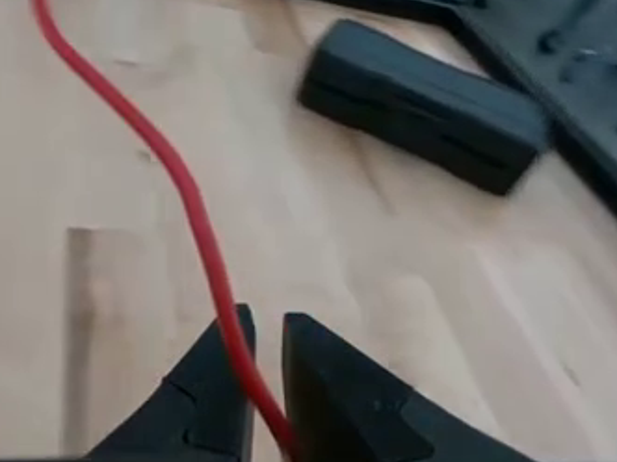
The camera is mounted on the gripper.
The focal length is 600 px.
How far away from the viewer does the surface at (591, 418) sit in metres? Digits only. 0.288
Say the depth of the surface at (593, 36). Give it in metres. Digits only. 3.226
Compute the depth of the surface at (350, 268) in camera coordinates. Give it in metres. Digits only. 0.304
